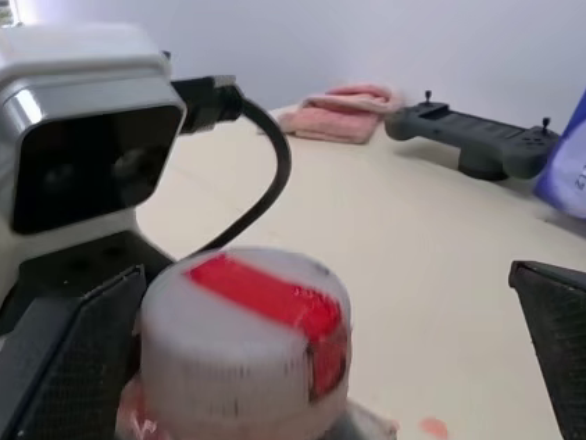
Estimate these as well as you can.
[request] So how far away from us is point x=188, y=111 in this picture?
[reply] The depth is 158mm.
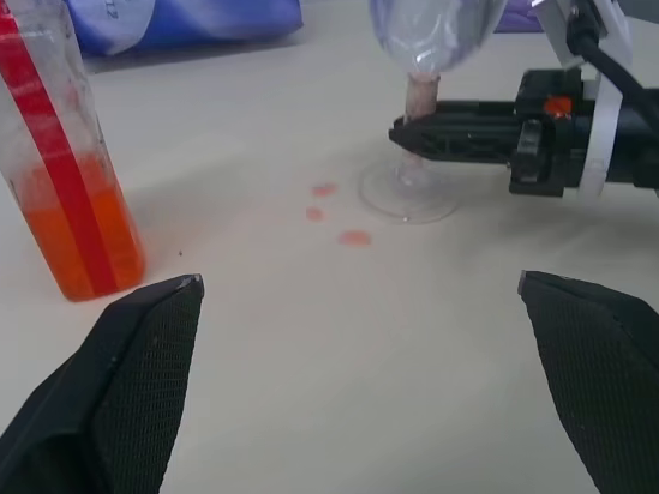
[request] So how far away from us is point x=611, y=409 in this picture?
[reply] The depth is 73mm.
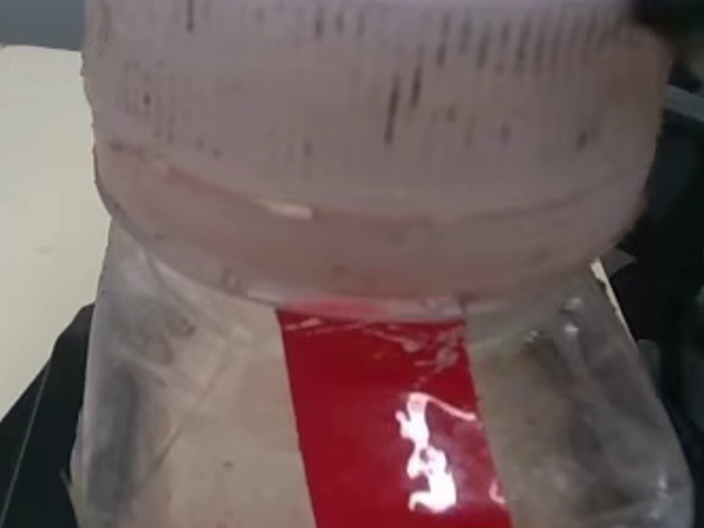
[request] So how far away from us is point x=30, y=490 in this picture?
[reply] The depth is 62mm.
